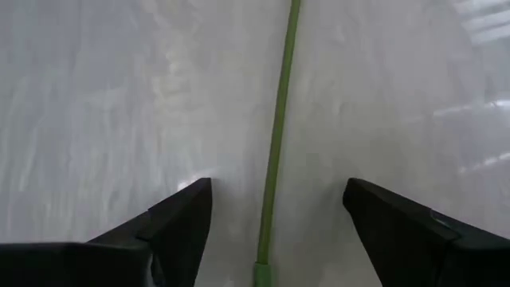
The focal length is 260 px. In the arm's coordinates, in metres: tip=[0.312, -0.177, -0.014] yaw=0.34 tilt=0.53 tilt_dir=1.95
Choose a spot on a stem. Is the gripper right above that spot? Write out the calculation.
Stem: pixel (276, 151)
Spot straight below the gripper: (281, 190)
Offset right in the image ~ -0.003 m
Offset up in the image ~ 0.017 m
Image right, in the arm's axes = (cos(yaw), sin(yaw)) = (cos(0.34), sin(0.34)) = (0.943, 0.333)
Image up, in the arm's axes = (-sin(yaw), cos(yaw)) = (-0.333, 0.943)
Move = offset right * image right + offset up * image up = -0.003 * (0.943, 0.333) + 0.017 * (-0.333, 0.943) = (-0.008, 0.015) m
New position = tip + move = (0.312, -0.177) + (-0.008, 0.015) = (0.304, -0.162) m
Length of the move = sqrt((-0.008)**2 + 0.015**2) = 0.017 m
Lined up (within 0.02 m)? 0.017 < 0.02, so yes
